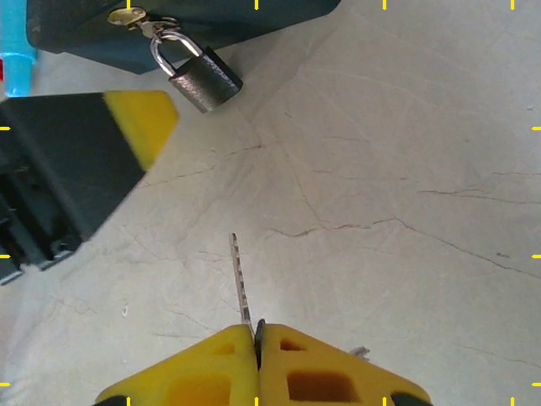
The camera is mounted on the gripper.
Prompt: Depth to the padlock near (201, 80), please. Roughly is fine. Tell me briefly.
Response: I'd say 0.22 m.

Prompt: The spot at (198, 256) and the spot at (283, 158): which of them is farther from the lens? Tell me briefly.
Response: The spot at (198, 256) is farther.

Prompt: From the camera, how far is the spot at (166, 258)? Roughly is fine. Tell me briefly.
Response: Approximately 0.27 m.

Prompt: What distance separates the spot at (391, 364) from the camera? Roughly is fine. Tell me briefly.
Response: I'd estimate 0.18 m.

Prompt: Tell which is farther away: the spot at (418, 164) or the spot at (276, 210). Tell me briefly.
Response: The spot at (276, 210) is further.

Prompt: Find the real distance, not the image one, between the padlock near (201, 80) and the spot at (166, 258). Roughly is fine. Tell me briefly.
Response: About 0.12 m apart.

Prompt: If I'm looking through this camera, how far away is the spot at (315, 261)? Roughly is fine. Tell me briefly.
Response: The depth is 0.21 m.

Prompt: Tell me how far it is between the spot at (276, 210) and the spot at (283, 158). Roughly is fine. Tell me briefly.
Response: Estimated: 0.03 m.

